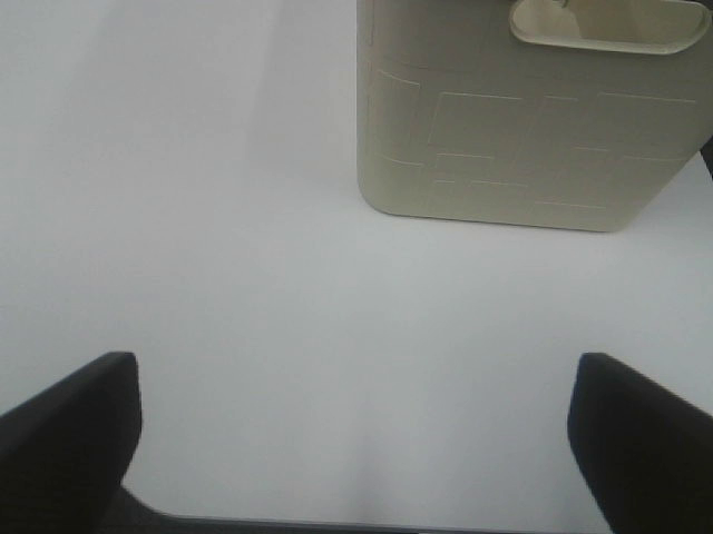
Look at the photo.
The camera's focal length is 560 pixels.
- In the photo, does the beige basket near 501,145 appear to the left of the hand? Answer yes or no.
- no
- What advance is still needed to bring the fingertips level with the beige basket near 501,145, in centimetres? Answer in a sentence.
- Projected onto the approach axis, the distance from the fingertips to the beige basket near 501,145 comes to 22.9 centimetres.
